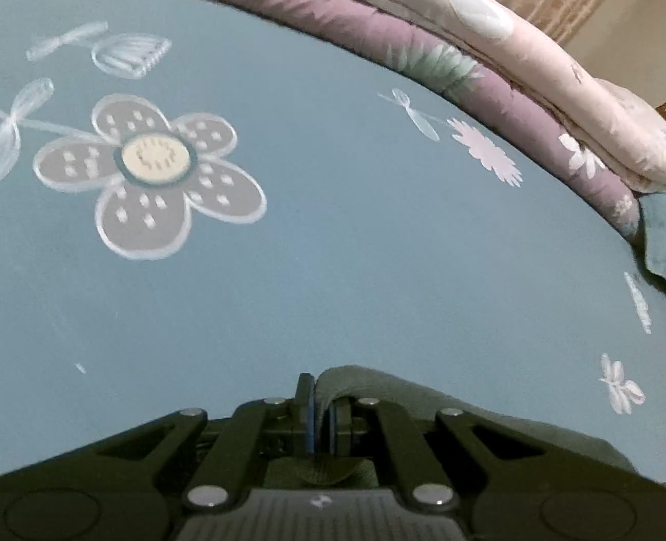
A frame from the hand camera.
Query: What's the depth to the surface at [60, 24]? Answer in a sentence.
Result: Its depth is about 0.322 m.
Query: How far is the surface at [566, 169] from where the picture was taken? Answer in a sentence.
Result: It's about 0.651 m away.
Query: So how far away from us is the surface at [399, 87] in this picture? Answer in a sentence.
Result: That's 0.550 m.
